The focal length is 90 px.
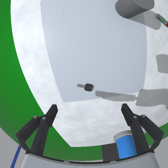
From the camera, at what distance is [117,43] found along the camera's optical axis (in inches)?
5.89

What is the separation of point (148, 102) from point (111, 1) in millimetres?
300

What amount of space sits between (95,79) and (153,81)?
0.565 feet

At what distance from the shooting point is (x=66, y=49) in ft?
0.527

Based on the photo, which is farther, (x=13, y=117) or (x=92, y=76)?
(x=13, y=117)

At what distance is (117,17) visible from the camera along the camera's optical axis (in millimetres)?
124

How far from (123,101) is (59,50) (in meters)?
0.210

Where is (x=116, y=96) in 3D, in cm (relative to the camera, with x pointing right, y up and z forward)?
(8.4, -3.4, 20.9)

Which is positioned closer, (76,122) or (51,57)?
(51,57)

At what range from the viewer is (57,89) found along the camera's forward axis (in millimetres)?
205

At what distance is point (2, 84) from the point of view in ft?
3.618

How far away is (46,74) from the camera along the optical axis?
0.617 ft

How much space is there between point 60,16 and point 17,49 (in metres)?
0.134

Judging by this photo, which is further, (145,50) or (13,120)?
(13,120)

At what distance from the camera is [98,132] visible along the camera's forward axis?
28.7 centimetres

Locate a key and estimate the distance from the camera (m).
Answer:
[86,87], 0.194 m

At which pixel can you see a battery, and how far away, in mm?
(162, 21), 100 mm

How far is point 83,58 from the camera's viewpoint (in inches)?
6.61

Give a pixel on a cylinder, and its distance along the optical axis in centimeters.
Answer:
(133, 5), 6.7 centimeters

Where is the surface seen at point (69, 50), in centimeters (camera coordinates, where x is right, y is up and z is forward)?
(-3.1, 6.7, 16.1)
